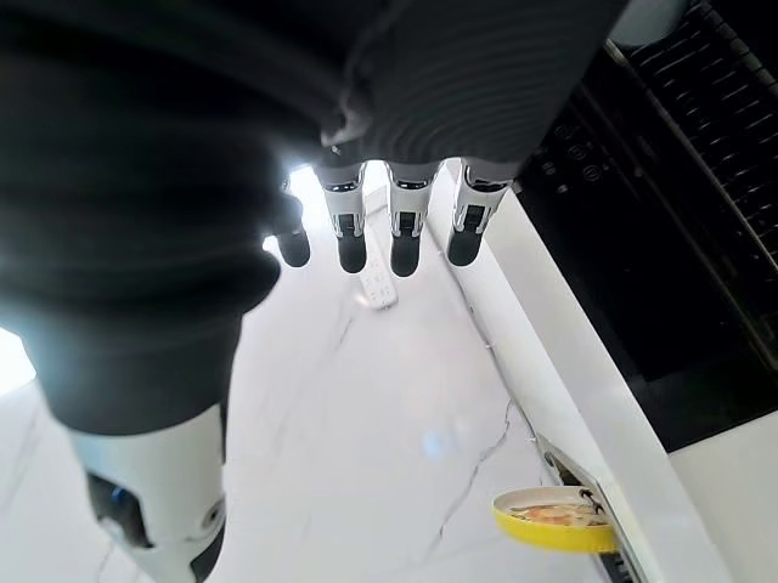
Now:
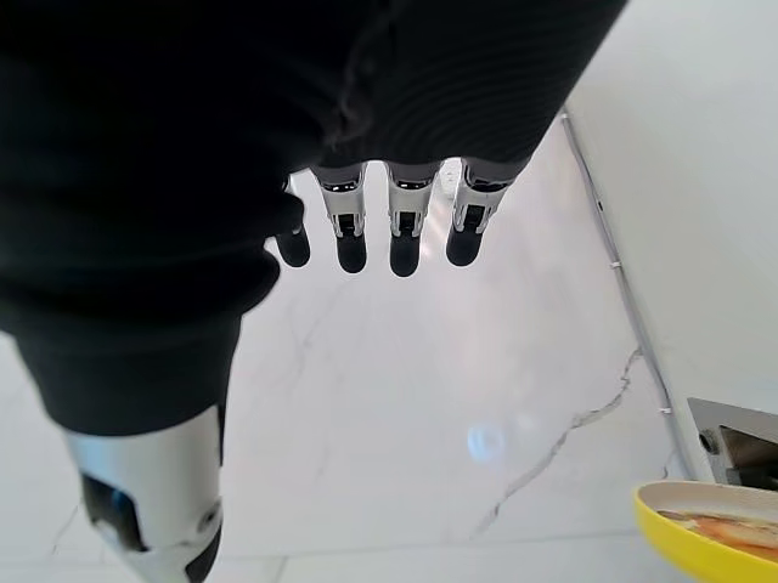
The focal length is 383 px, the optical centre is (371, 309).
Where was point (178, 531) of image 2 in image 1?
on the gripper
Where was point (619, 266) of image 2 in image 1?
[489, 347]
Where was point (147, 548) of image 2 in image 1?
on the gripper
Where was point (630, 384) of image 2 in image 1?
[510, 425]
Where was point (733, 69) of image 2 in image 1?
hidden
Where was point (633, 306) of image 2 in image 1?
[503, 369]
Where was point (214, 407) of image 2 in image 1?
on the gripper
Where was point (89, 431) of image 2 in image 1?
on the gripper
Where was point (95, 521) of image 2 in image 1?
on the gripper
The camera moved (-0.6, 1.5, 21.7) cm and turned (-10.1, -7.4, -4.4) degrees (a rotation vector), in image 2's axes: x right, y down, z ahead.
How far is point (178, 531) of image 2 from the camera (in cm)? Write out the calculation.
Same point in image 1: it moves with the camera, so can't triangulate
Depth: about 6.4 cm
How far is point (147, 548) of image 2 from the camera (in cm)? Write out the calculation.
Same point in image 1: it moves with the camera, so can't triangulate
Depth: about 6.4 cm
